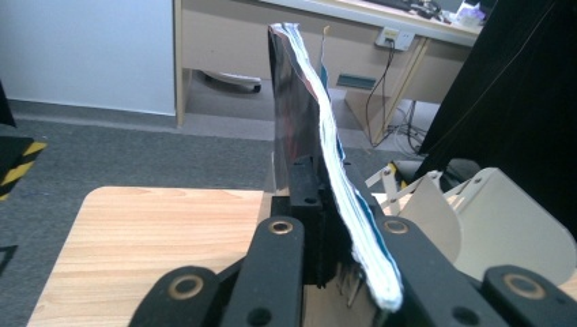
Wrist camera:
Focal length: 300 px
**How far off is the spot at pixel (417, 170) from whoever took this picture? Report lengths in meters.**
It's 1.76 metres away.

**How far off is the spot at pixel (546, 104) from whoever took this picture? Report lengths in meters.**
It's 1.29 metres away.

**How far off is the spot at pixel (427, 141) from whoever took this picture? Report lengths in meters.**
It's 1.77 metres away.

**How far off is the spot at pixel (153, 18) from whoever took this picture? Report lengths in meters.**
It's 1.22 metres away.

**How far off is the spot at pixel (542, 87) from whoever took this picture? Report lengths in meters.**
It's 1.30 metres away.

